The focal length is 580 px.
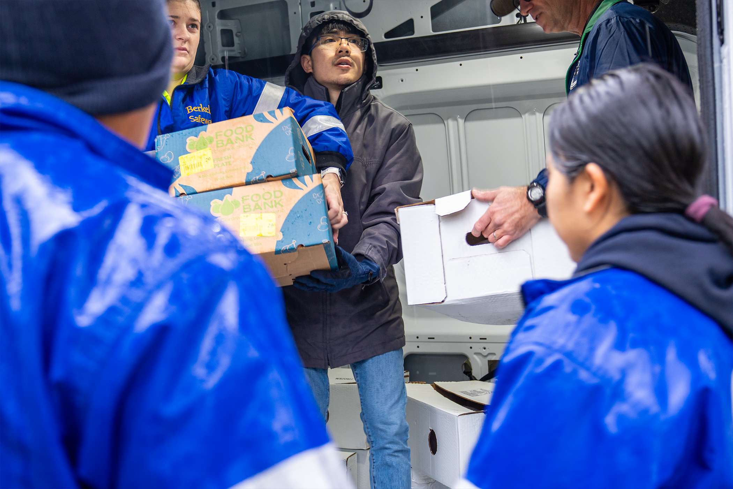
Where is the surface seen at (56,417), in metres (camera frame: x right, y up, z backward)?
(-0.24, -0.13, -0.45)

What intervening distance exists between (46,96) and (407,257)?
4.76ft

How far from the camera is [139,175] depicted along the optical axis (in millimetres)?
599

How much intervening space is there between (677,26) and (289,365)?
2775 millimetres

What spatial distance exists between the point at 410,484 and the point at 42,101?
2214 mm

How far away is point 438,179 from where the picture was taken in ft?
11.9

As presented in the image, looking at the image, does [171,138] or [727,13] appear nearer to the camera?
[727,13]

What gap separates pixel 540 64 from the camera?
325 cm

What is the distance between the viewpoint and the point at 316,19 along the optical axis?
271 centimetres

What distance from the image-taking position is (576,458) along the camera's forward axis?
0.72m

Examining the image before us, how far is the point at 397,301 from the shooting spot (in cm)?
252

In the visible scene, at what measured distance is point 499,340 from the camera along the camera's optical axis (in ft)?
11.0

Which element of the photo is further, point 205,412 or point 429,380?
point 429,380

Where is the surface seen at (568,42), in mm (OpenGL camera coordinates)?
(1101, 1101, -3166)

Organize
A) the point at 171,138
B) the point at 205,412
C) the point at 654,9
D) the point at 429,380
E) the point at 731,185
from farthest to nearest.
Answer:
the point at 429,380 → the point at 654,9 → the point at 171,138 → the point at 731,185 → the point at 205,412

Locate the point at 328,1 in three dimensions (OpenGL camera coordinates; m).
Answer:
(-0.22, 1.38, -3.30)

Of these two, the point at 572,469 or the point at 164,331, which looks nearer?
the point at 164,331

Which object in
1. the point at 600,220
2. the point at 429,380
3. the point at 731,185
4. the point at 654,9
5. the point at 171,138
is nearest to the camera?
the point at 600,220

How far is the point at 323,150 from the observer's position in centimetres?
216

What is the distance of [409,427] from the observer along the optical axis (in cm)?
275

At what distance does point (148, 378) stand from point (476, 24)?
3.21m

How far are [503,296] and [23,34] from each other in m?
1.50

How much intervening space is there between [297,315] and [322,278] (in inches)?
16.2
